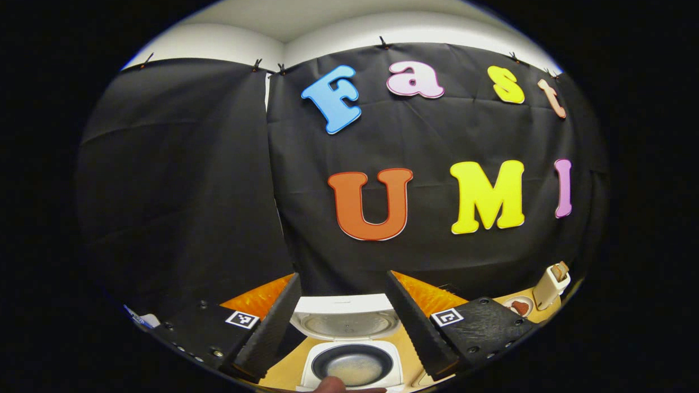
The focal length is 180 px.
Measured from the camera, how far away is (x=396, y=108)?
580 mm

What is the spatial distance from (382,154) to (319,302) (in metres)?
0.553

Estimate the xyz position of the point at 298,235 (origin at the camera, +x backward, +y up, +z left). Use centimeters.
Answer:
(-73.4, -19.1, 21.7)

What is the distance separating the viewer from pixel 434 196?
566 millimetres

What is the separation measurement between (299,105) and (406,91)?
17.79 inches

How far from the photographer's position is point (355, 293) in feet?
2.132

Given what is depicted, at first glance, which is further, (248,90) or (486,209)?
(248,90)

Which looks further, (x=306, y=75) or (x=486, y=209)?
(x=306, y=75)

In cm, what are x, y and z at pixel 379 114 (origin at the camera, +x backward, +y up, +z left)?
(-60.4, 34.9, -11.5)

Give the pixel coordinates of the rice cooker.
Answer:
[351, 357]

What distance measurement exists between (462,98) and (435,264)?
2.347 ft

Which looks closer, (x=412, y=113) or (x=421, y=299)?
(x=421, y=299)

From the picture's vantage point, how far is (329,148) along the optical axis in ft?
2.217

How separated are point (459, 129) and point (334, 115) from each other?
0.481 meters

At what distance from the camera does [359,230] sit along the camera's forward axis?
0.663m

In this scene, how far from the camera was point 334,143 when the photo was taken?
0.667 meters

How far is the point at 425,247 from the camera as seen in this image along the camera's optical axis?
22.82 inches

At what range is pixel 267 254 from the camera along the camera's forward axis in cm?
66.4
